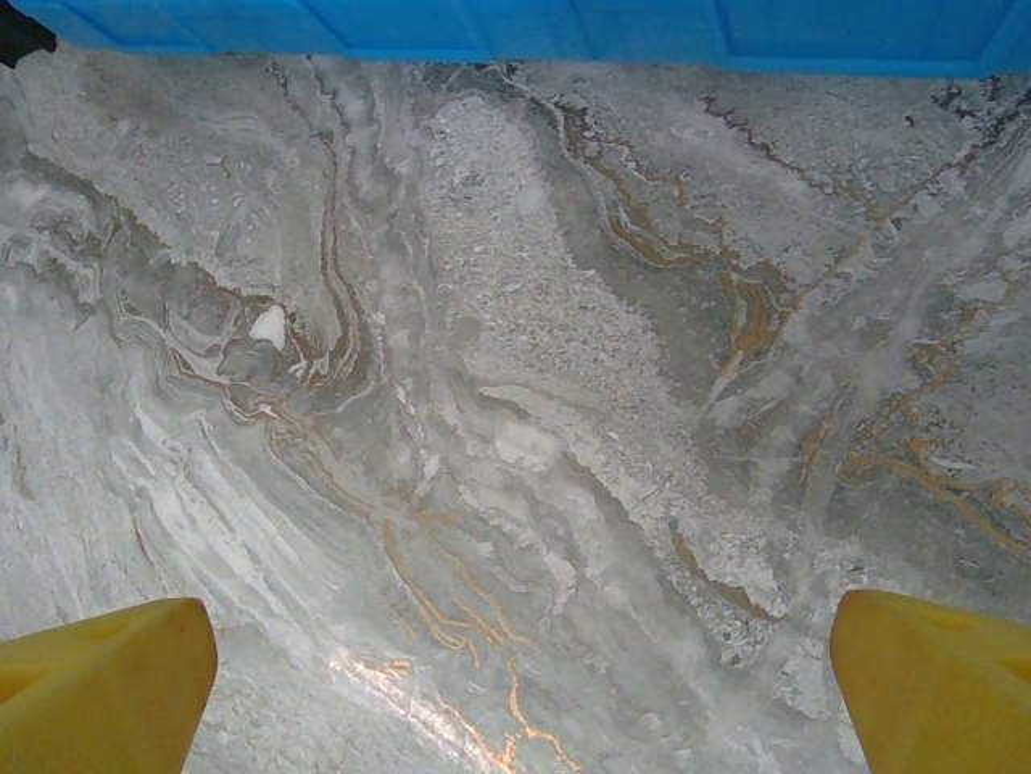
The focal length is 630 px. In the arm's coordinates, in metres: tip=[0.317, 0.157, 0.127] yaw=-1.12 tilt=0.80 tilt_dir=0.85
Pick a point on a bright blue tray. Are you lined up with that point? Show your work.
Bright blue tray: pixel (957, 39)
Where the gripper would land, going straight down: (658, 593)
Error right in the image ~ 0.093 m
Error up in the image ~ 0.132 m
Image right, in the arm's axes = (cos(yaw), sin(yaw)) = (cos(-1.12), sin(-1.12)) = (0.436, -0.900)
Image up, in the arm's axes = (-sin(yaw), cos(yaw)) = (0.900, 0.436)
Move = error right * image right + error up * image up = 0.093 * (0.436, -0.900) + 0.132 * (0.900, 0.436) = (0.159, -0.026) m
Target = tip + move = (0.317, 0.157) + (0.159, -0.026) = (0.476, 0.131) m
Distance to move = sqrt(0.159**2 + (-0.026)**2) = 0.161 m
Lined up (within 0.02 m)? 0.161 >= 0.02, so no
